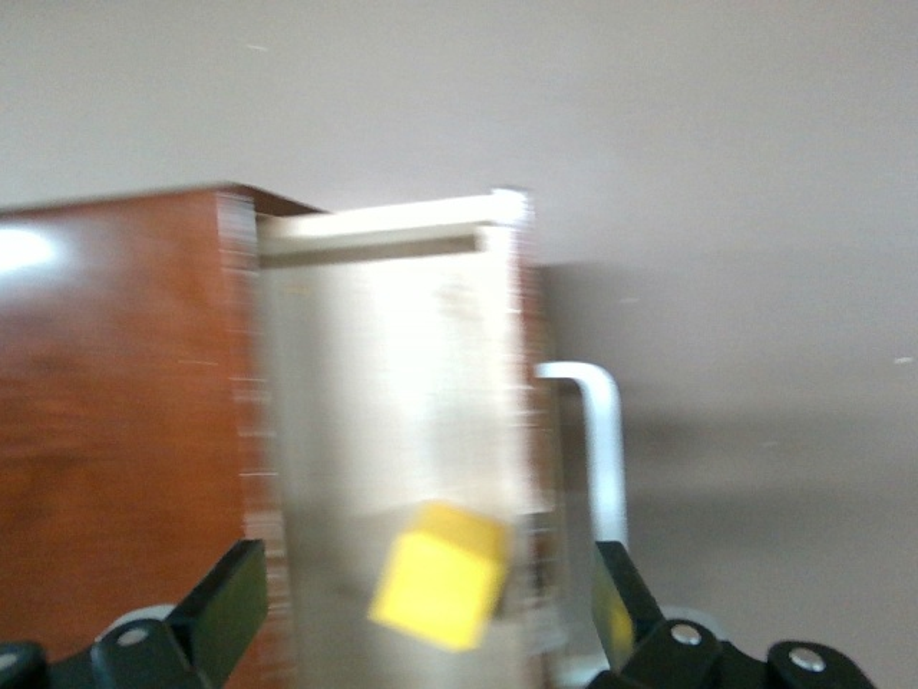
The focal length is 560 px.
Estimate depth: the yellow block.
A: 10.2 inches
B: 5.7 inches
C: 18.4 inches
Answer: A
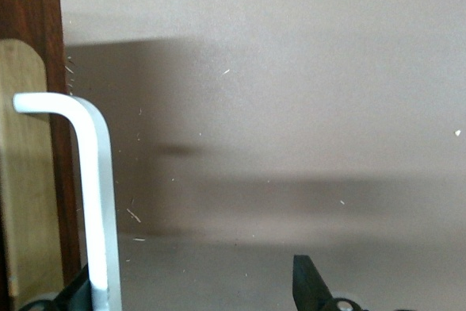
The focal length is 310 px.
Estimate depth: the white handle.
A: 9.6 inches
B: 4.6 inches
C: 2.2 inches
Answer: B
